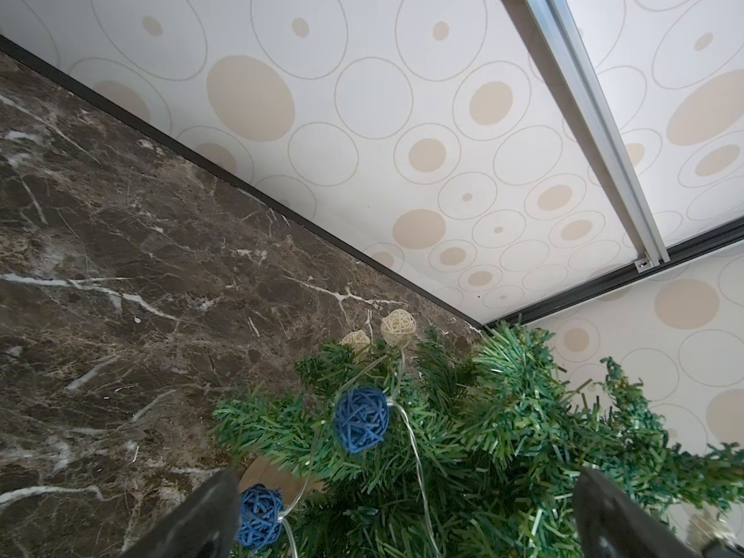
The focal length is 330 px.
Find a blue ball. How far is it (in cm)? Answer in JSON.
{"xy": [360, 422], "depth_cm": 16.0}
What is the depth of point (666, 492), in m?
0.160
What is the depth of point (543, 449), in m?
0.179
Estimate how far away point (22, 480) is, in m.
0.244
